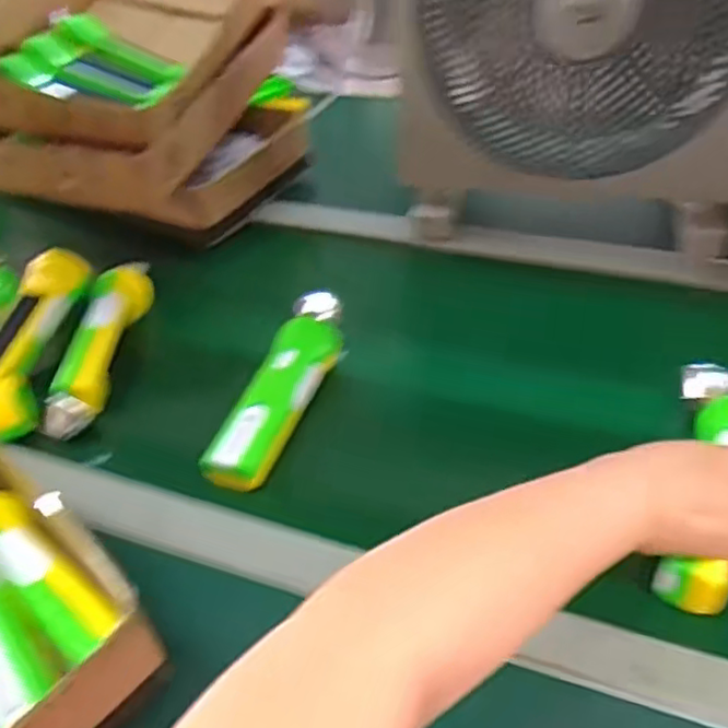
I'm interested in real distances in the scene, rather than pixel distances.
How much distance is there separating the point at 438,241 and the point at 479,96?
155 mm

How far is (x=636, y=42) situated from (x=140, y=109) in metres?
0.48

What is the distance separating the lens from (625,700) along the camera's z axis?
1.337 ft

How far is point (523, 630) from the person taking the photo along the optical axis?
0.30 meters

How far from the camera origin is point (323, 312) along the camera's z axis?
0.68 metres

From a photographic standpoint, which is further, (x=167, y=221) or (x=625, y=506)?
(x=167, y=221)

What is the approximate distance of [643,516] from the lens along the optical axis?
0.38 meters

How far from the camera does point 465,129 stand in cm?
77.1

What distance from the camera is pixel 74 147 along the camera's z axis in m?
0.72

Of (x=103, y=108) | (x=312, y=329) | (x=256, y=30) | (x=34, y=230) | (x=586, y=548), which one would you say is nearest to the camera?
(x=586, y=548)

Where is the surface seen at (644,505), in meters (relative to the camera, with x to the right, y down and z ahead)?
(0.147, 0.074, 0.377)

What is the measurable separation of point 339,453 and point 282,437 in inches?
18.93

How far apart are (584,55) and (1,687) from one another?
68.5cm

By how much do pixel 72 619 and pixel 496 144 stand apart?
1.984 feet

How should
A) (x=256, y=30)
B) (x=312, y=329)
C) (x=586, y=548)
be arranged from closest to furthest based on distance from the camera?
1. (x=586, y=548)
2. (x=312, y=329)
3. (x=256, y=30)

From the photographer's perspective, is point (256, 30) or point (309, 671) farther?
point (256, 30)

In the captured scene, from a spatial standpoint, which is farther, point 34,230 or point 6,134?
point 34,230

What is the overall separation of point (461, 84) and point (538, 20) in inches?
4.10

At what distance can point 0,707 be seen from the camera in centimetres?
38.9

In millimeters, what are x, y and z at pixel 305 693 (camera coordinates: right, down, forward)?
(-18, 101, 222)

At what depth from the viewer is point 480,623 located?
0.27 meters

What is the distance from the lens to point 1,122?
72.6 cm

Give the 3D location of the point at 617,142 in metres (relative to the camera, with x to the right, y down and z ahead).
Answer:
(0.261, -0.229, 0.745)
